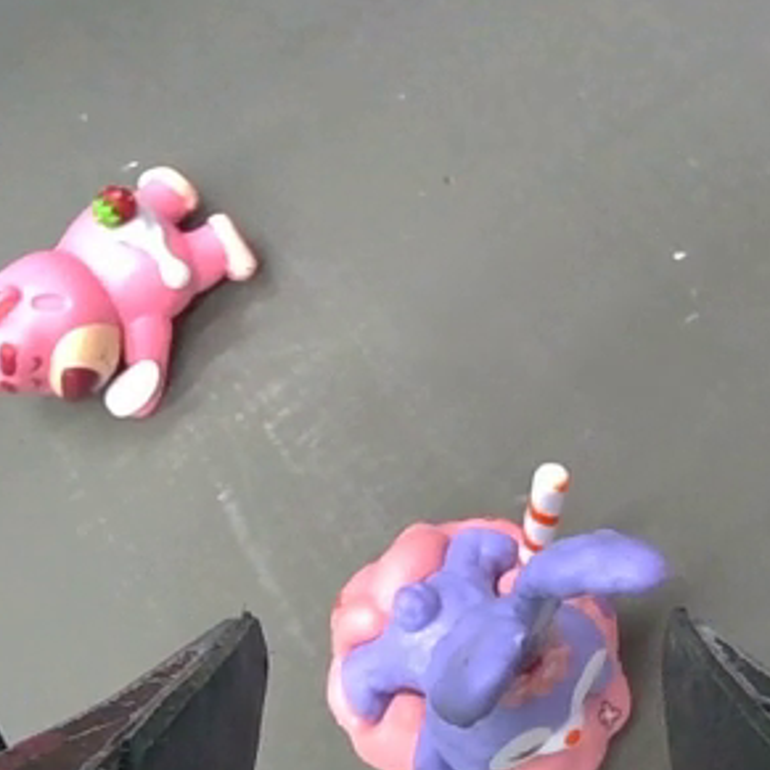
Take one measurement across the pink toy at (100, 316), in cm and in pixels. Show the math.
Real size ≈ 5.3 cm
Edge pixels: (25, 392), (189, 228)
Size in pixels = √((189 − 25)² + (392 − 228)²) = 232 px
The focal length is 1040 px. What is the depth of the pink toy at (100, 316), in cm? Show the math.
Distance from the camera = focal length × real size / size in pixels = 1040 × 5.3 / 232 = 23.8 cm
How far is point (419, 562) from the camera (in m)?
0.193
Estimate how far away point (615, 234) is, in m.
0.245
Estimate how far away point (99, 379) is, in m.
0.235
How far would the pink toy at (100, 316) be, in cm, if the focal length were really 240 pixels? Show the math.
Distance from the camera = focal length × real size / size in pixels = 240 × 5.3 / 232 = 5.5 cm
